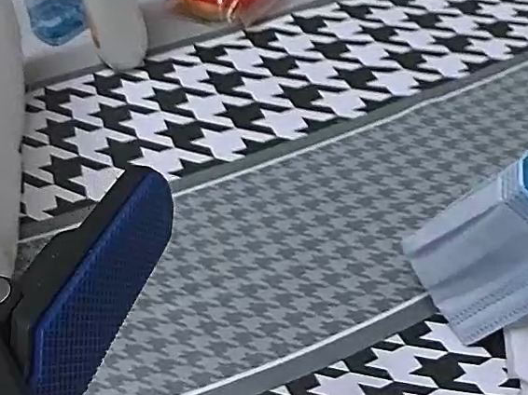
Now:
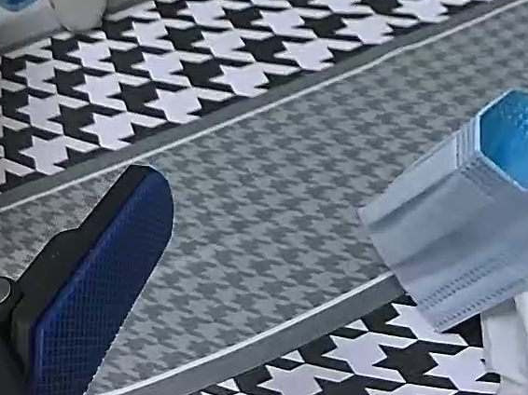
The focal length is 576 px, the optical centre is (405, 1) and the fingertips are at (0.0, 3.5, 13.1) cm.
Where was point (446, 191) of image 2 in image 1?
[489, 220]
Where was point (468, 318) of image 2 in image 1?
[494, 331]
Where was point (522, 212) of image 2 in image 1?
out of view
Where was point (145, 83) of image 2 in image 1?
[190, 122]
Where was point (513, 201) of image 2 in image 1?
out of view
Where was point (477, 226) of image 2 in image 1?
[511, 250]
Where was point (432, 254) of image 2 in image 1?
[468, 275]
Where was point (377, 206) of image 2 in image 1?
[422, 235]
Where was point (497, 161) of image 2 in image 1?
out of view
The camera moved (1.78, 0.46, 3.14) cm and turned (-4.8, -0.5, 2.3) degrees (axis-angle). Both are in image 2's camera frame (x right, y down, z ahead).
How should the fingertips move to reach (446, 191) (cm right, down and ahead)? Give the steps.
Same point in image 1: (489, 220)
Lens distortion: too large to triangulate
Depth by eye ≈ 12.2 cm
Right of the camera ≈ 0.9 cm
Down from the camera ≈ 4.2 cm
From the fingertips = (right, down, depth) − fingertips = (0.9, 4.2, 12.2) − (0.0, 3.5, 13.1) = (0.9, 0.7, -0.9) cm
Is that point where the fingertips would close? yes
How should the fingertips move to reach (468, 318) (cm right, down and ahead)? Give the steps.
Same point in image 1: (494, 331)
Lens distortion: too large to triangulate
Depth by eye ≈ 14.7 cm
Right of the camera ≈ 1.8 cm
Down from the camera ≈ 9.1 cm
From the fingertips = (right, down, depth) − fingertips = (1.8, 9.1, 14.7) − (0.0, 3.5, 13.1) = (1.8, 5.6, 1.6) cm
Is that point where the fingertips would close? no
